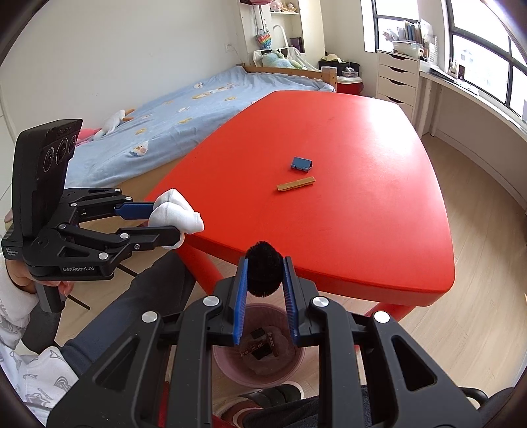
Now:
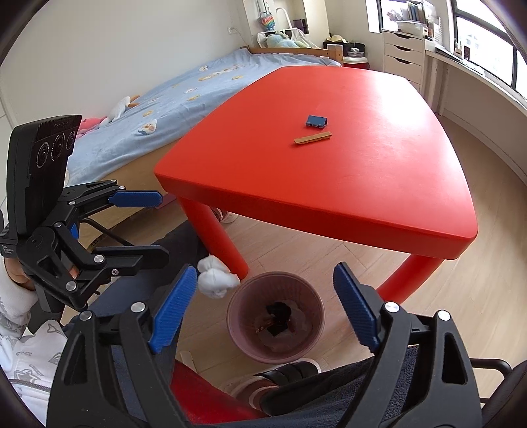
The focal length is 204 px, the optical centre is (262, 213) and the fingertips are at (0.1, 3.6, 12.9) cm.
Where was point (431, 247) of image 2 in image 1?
[402, 298]
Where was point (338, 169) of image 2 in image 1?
[317, 221]
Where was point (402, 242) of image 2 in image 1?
[373, 295]
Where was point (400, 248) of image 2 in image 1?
[371, 298]
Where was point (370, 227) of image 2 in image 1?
[341, 283]
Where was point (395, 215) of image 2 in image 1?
[368, 272]
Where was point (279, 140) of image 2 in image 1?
[262, 185]
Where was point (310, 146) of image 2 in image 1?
[293, 193]
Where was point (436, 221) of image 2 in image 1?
[410, 276]
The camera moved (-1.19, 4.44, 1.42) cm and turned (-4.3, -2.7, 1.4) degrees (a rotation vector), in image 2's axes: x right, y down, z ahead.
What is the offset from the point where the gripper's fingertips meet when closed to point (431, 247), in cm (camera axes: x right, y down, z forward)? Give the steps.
Match in image 1: (402, 298)
Lens distortion: too large to triangulate
Estimated depth ~ 16.6 cm
Right of the camera ~ 18.9 cm
Down from the camera ~ 3.8 cm
Offset = (right, down, depth) - fingertips = (18.9, 3.8, 16.6) - (0.1, 3.6, 12.9) = (18.8, 0.2, 3.7) cm
Between the fingers? no
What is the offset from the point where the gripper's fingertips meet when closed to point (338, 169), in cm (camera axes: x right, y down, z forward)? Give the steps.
Match in image 1: (317, 221)
Lens distortion: too large to triangulate
Estimated depth ~ 23.4 cm
Right of the camera ~ 9.3 cm
Down from the camera ~ -5.5 cm
Offset = (right, down, depth) - fingertips = (9.3, -5.5, 23.4) - (0.1, 3.6, 12.9) = (9.2, -9.1, 10.5) cm
Between the fingers? no
